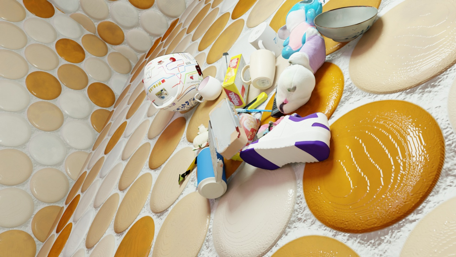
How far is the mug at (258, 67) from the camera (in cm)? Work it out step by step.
Endpoints: (260, 49), (260, 89)
Actual span: about 12.8 cm
Span in the image = 89 - 49 = 40 px
Focal length: about 330 px
Distance = focal length * actual span / span in the image = 330 * 12.8 / 40 = 105.6 cm
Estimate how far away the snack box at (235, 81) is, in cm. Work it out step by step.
Endpoints: (232, 56), (239, 107)
Actual span: about 16.9 cm
Span in the image = sqrt((239 - 232)^2 + (107 - 56)^2) = 51 px
Distance = focal length * actual span / span in the image = 330 * 16.9 / 51 = 109.4 cm
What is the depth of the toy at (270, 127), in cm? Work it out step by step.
Endpoints: (256, 134), (284, 116)
Actual span: about 8.4 cm
Span in the image = sqrt((284 - 256)^2 + (134 - 116)^2) = 33 px
Distance = focal length * actual span / span in the image = 330 * 8.4 / 33 = 84.0 cm
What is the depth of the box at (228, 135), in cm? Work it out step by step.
Endpoints: (227, 98), (217, 181)
Actual span: about 21.9 cm
Span in the image = sqrt((227 - 217)^2 + (181 - 98)^2) = 84 px
Distance = focal length * actual span / span in the image = 330 * 21.9 / 84 = 86.0 cm
